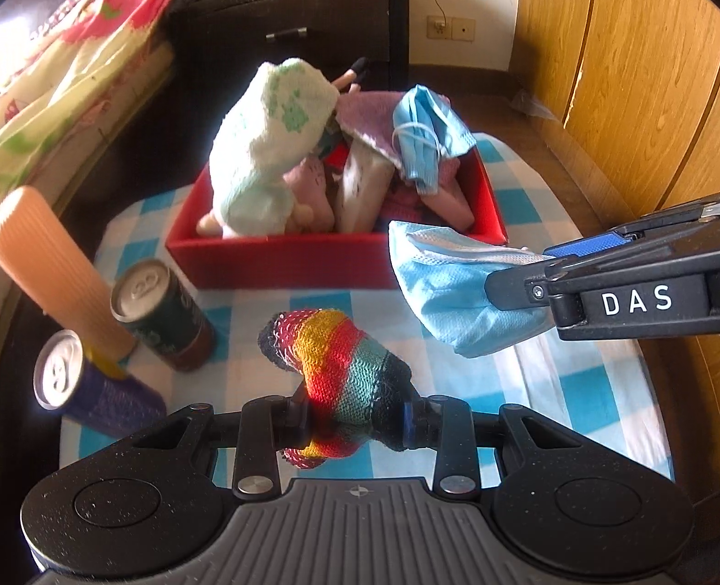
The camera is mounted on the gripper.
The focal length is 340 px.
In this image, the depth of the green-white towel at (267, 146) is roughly 21.4 centimetres.
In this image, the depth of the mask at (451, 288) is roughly 13.7 centimetres.
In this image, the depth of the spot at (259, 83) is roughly 21.3 centimetres.
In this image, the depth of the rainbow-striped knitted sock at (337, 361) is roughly 11.6 centimetres.
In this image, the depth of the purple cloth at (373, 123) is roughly 27.6 centimetres.
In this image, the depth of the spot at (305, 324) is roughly 12.6 centimetres.
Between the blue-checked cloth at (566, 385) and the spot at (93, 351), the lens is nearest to the spot at (93, 351).
